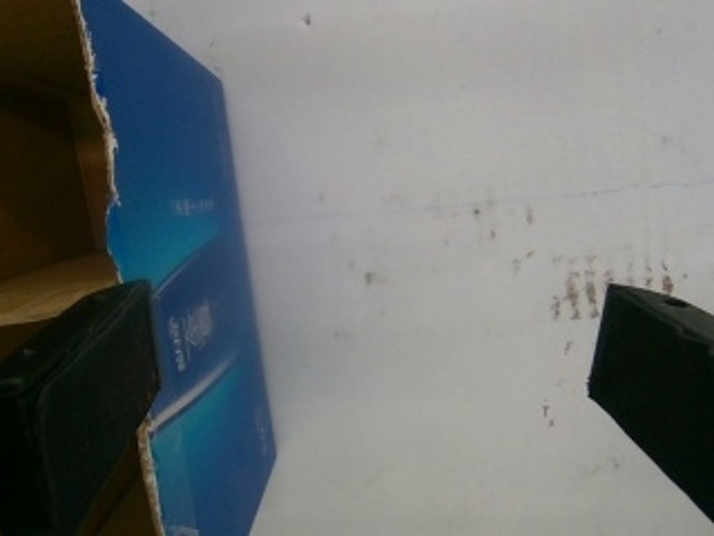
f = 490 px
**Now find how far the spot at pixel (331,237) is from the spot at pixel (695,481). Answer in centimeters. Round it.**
roughly 24 centimeters

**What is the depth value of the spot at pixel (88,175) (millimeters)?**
roughly 287 millimeters

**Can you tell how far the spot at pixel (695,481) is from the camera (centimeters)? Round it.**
roughly 7 centimeters

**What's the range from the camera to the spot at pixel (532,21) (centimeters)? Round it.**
roughly 28 centimeters

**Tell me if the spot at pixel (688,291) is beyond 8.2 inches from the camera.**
yes

